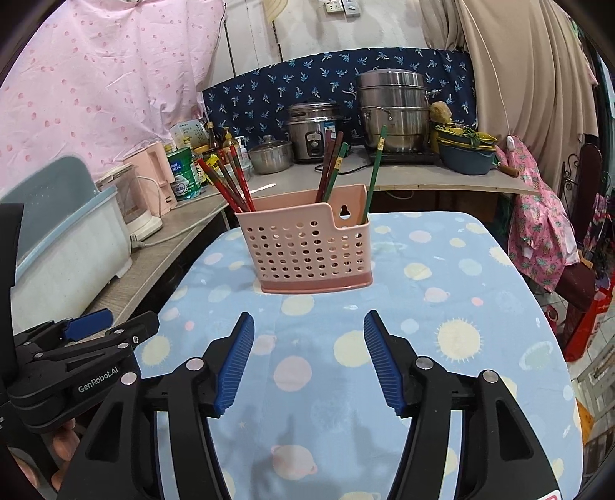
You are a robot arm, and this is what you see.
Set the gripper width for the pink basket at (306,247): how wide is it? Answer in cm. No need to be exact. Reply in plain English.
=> The pink basket at (306,247) is approximately 18 cm in width.
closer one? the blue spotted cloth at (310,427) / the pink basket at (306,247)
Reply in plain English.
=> Of the blue spotted cloth at (310,427) and the pink basket at (306,247), nearest the camera position is the blue spotted cloth.
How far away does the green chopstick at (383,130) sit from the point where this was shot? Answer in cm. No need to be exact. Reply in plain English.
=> The camera sees the green chopstick at (383,130) at a depth of 29 cm.
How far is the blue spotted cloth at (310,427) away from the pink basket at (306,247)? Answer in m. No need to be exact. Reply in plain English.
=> Between the blue spotted cloth at (310,427) and the pink basket at (306,247), the distance is 0.23 m.
